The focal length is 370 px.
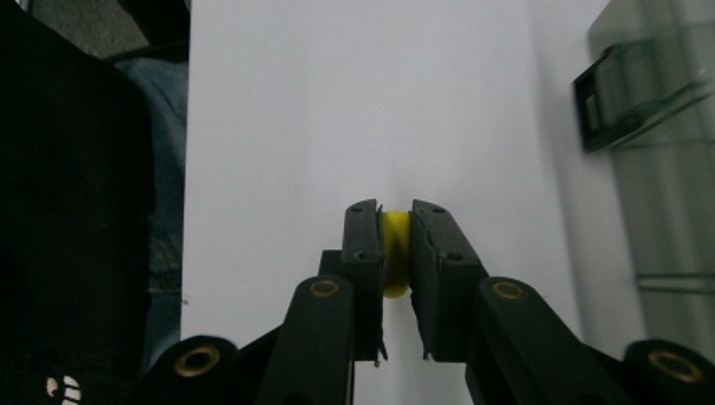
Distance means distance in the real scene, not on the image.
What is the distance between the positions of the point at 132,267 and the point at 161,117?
0.100 metres

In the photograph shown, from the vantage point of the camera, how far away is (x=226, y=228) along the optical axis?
0.466ft

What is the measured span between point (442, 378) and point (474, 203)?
2.44 inches

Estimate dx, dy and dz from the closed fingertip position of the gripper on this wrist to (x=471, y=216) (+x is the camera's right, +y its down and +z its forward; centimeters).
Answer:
(3.3, -0.1, 2.1)

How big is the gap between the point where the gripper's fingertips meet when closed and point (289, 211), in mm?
45

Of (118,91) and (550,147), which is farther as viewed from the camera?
(118,91)

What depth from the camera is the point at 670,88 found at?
0.322ft

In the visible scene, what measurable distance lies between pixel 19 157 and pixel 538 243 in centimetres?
23.0

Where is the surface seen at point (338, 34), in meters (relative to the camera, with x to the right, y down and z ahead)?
(-0.008, -0.071, 0.154)

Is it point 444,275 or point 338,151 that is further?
point 338,151

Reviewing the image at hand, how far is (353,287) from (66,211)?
175 mm

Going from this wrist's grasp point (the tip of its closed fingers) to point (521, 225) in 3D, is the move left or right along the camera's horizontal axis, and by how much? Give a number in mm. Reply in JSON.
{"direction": "right", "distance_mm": 50}

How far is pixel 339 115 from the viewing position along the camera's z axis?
14.7 cm

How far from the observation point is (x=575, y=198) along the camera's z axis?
0.431 ft

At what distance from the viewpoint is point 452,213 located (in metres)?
0.135

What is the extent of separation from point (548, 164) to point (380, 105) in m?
0.067

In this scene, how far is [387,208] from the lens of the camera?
137 millimetres

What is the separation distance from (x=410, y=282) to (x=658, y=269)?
9.1 centimetres

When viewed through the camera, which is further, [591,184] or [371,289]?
[591,184]

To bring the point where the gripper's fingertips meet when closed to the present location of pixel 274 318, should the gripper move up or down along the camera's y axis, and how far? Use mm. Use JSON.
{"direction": "down", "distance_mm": 36}

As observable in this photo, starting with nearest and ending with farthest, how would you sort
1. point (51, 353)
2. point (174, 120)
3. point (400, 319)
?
point (400, 319) < point (51, 353) < point (174, 120)

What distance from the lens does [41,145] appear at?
177 mm

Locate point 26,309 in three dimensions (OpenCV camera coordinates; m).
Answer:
(-0.151, 0.049, 0.167)

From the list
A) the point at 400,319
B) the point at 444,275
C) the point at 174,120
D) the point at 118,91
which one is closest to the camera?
the point at 444,275

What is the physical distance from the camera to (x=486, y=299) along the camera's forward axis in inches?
2.52

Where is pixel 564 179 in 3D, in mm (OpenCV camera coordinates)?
(76, -8, 133)

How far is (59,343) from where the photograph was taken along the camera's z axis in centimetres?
17.1
